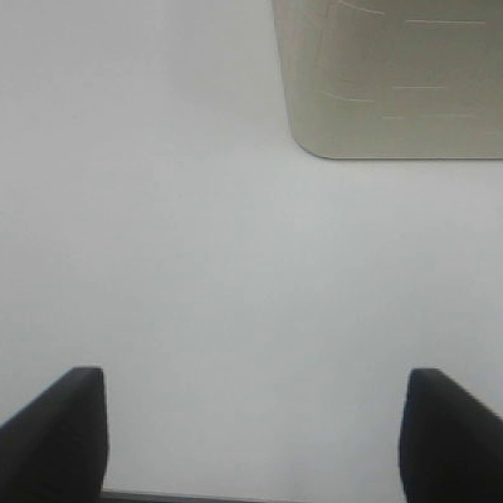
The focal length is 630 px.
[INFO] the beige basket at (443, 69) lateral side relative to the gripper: right
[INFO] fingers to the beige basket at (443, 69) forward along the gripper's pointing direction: 23.0 cm
